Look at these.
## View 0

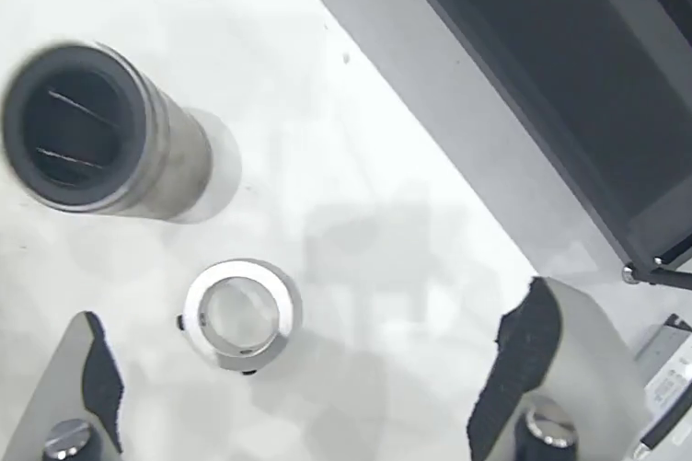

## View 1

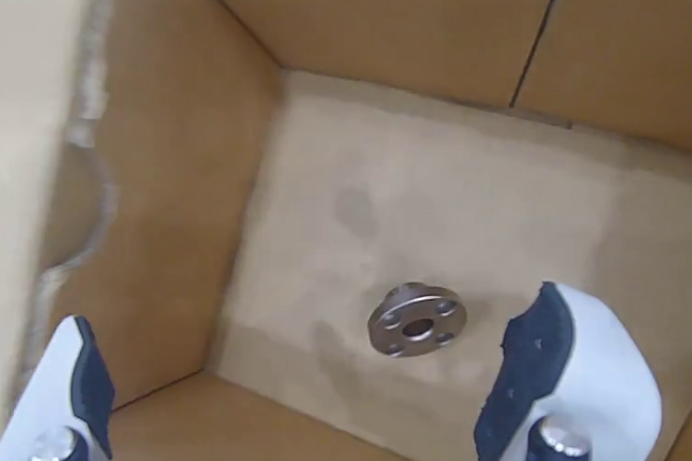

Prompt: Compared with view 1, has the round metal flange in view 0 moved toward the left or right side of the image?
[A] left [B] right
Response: [A]

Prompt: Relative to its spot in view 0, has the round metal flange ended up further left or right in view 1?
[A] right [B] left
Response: [A]

